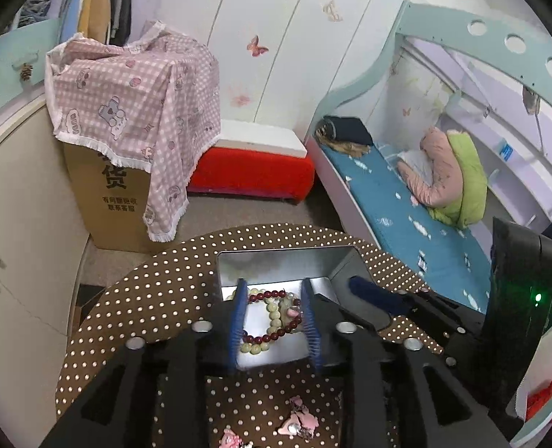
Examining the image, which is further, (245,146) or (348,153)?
(348,153)

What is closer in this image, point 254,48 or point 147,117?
point 147,117

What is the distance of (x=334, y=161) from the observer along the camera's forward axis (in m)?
1.205

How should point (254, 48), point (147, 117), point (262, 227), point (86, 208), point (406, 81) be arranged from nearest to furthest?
point (262, 227) → point (147, 117) → point (86, 208) → point (254, 48) → point (406, 81)

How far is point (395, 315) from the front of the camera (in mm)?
150

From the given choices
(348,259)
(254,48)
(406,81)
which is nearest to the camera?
(348,259)

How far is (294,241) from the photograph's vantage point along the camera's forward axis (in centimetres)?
29.8

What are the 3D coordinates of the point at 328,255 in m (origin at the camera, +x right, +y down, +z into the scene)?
(0.053, 0.031, 0.223)

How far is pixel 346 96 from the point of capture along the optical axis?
127.2 cm

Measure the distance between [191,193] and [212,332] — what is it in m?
1.318

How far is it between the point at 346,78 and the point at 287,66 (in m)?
0.402

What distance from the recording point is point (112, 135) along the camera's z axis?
0.476 metres

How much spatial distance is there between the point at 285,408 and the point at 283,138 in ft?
4.303

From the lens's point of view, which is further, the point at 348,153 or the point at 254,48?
the point at 348,153

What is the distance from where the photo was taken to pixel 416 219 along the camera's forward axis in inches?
41.76

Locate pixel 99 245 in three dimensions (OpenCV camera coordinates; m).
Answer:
(-0.871, 0.103, 0.851)

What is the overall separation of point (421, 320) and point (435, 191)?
1.342 metres

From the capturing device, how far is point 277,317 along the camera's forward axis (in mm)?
211

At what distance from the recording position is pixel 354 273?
22.3 centimetres

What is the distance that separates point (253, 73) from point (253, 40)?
21.3cm

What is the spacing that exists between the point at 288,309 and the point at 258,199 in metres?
1.229

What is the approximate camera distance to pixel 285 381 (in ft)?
0.567

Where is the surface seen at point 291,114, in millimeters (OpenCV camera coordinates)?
(103, -723, 1359)
